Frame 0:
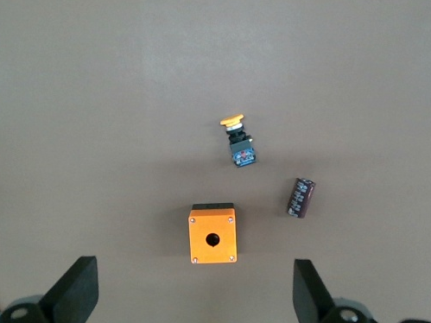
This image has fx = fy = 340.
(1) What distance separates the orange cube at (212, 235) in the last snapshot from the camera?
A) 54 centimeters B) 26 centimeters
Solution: A) 54 centimeters
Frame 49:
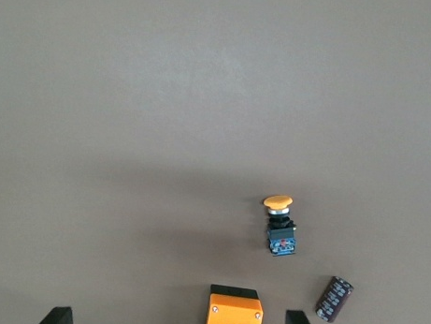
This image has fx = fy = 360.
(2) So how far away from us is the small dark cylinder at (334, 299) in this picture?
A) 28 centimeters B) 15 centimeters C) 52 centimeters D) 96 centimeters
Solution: C) 52 centimeters
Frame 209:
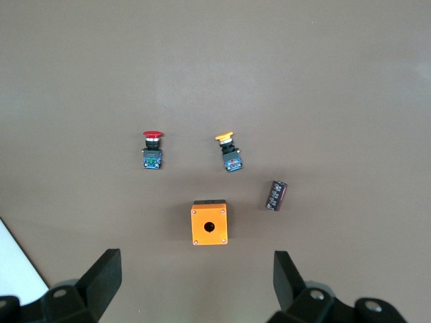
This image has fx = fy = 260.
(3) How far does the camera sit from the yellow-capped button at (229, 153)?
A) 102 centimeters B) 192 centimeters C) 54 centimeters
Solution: C) 54 centimeters
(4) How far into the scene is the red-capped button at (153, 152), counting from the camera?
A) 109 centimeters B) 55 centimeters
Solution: B) 55 centimeters
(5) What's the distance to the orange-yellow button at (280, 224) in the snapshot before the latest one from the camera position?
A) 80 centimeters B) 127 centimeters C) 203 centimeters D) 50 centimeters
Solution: D) 50 centimeters
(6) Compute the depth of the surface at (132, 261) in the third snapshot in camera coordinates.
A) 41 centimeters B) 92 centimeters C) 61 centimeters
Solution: C) 61 centimeters
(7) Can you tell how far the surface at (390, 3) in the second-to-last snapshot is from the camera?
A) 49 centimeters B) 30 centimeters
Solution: A) 49 centimeters
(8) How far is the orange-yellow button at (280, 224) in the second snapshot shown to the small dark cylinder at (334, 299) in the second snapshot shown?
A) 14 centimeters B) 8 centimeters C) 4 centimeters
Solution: A) 14 centimeters
